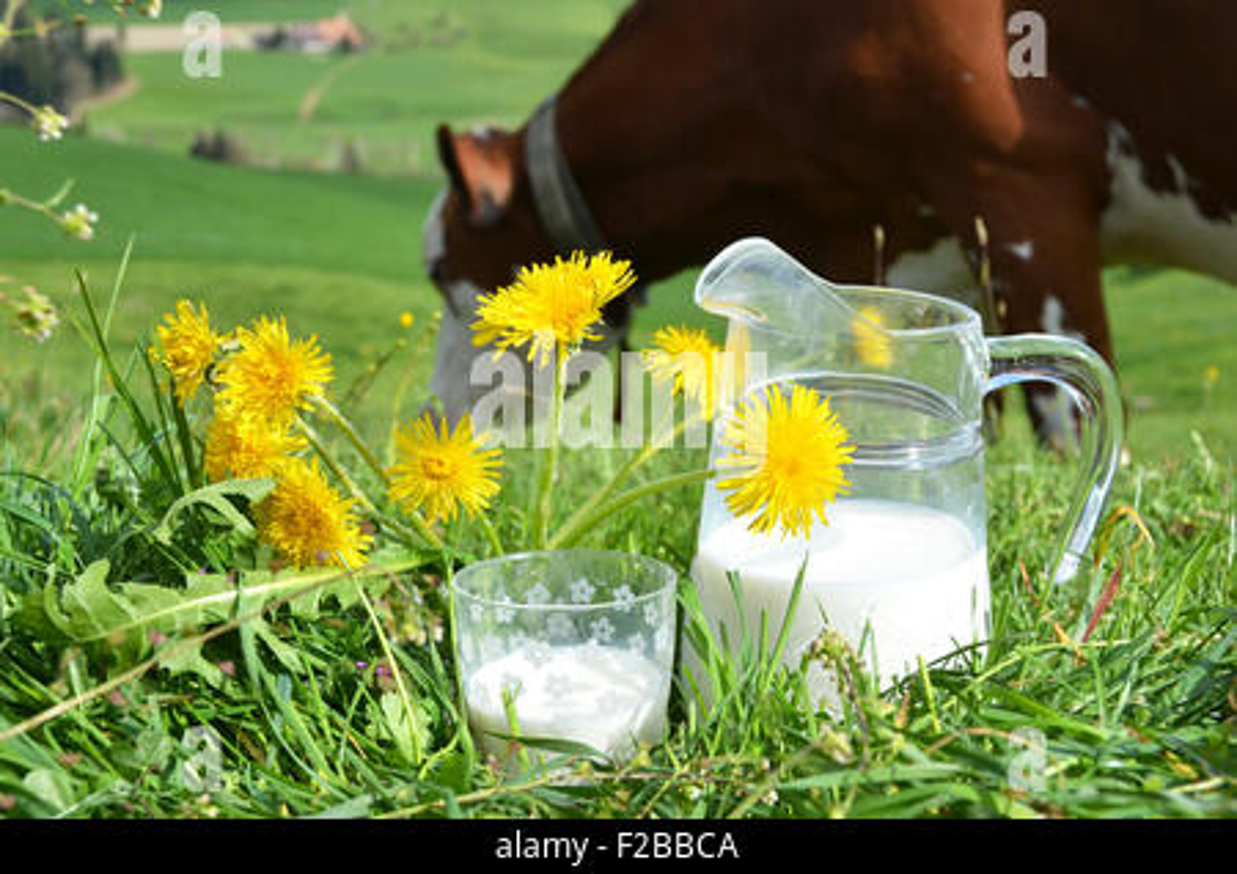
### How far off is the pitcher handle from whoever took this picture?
74.9cm

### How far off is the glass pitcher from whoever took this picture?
71.8cm

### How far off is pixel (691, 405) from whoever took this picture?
74.3cm

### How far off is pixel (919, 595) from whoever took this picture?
69.5cm

